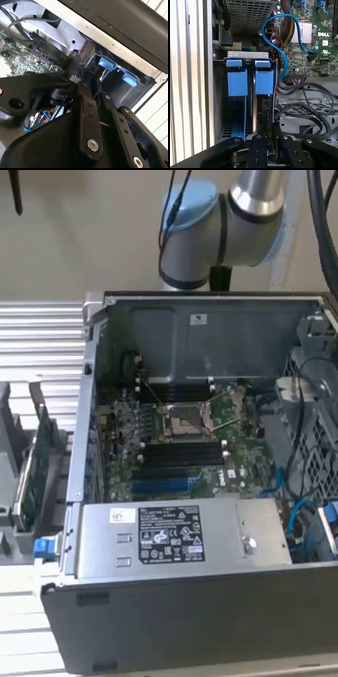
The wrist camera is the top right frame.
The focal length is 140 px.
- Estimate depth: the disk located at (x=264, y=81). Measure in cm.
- 15.4 cm
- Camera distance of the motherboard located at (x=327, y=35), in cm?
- 29.8 cm
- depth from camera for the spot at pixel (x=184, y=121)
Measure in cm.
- 29.3 cm
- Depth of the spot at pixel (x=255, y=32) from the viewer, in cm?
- 25.0 cm
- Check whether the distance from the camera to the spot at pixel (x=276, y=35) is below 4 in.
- No
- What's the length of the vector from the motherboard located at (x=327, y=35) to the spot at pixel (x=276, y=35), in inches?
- 5.3 in
